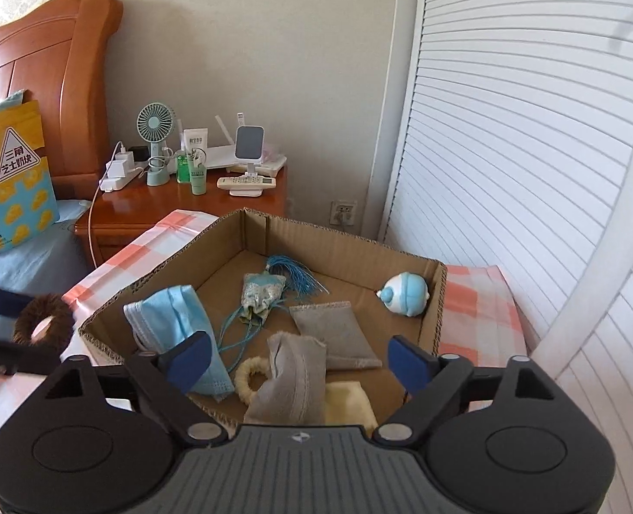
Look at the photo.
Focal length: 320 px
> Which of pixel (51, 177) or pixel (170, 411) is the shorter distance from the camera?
pixel (170, 411)
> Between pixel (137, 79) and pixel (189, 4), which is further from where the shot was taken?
pixel (137, 79)
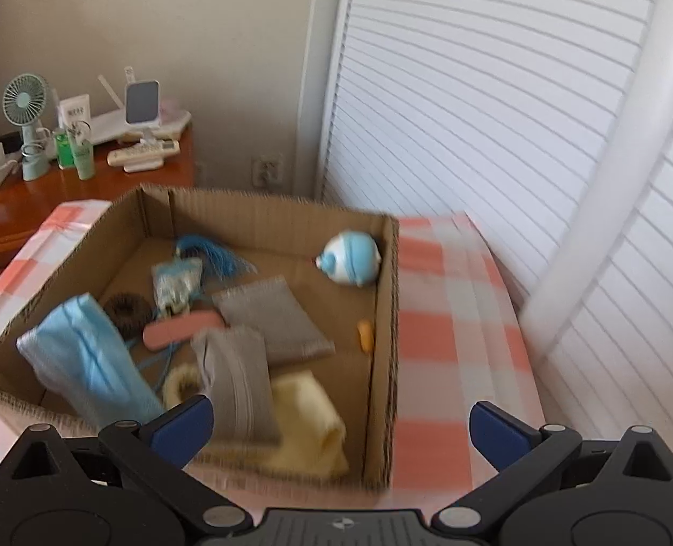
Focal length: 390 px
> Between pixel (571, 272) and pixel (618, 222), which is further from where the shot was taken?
pixel (571, 272)
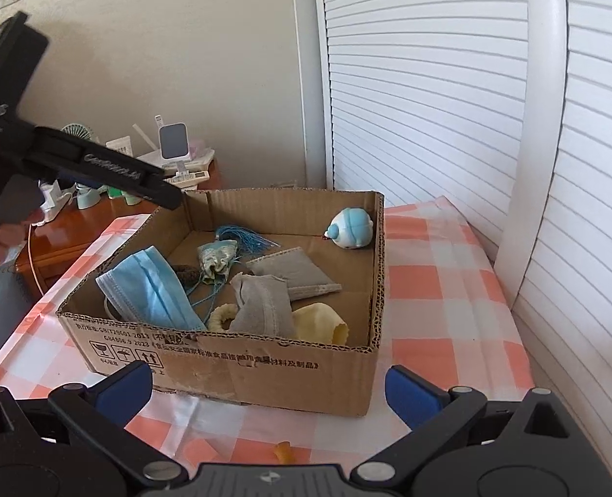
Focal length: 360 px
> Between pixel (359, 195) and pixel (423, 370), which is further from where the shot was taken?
pixel (359, 195)
